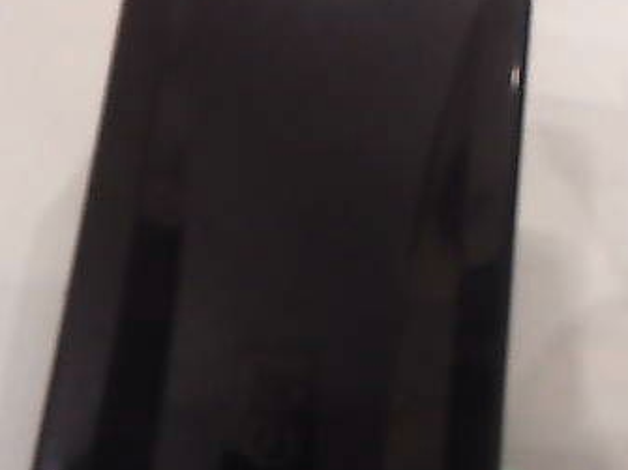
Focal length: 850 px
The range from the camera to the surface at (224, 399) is 9 centimeters.
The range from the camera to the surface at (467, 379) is 9 centimeters.
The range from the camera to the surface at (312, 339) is 9 centimeters.
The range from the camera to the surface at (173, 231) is 9 centimeters.
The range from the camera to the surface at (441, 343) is 9 centimeters.
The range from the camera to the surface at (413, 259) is 9 centimeters.
